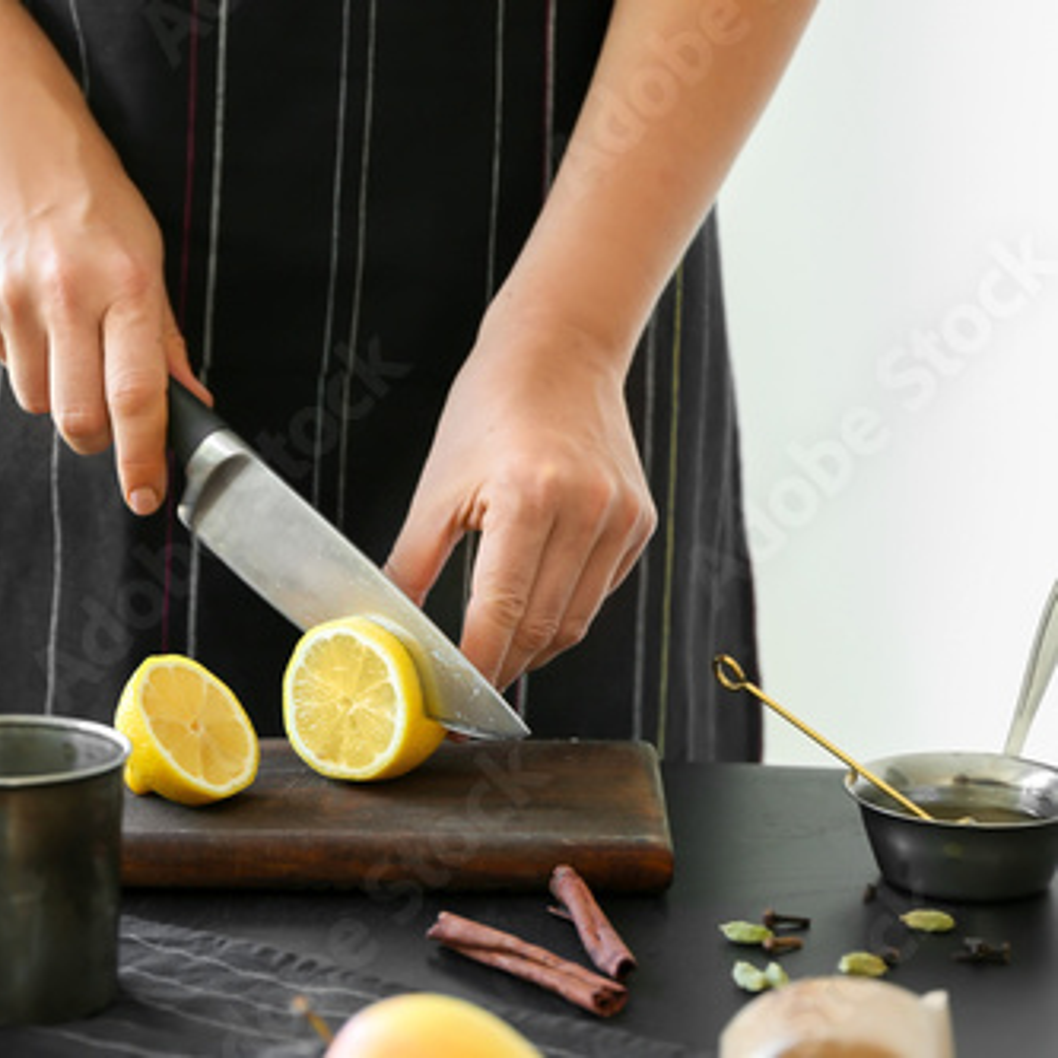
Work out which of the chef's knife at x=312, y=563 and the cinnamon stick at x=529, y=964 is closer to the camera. The cinnamon stick
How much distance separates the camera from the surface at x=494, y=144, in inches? Roughly 52.8 inches
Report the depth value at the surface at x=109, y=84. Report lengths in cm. Roughly 133.9 centimeters
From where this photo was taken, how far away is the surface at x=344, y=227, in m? Roughly 1.335 meters
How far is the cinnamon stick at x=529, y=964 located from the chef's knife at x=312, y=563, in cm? Roughly 25.5 centimeters
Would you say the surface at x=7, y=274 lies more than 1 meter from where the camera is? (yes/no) Yes
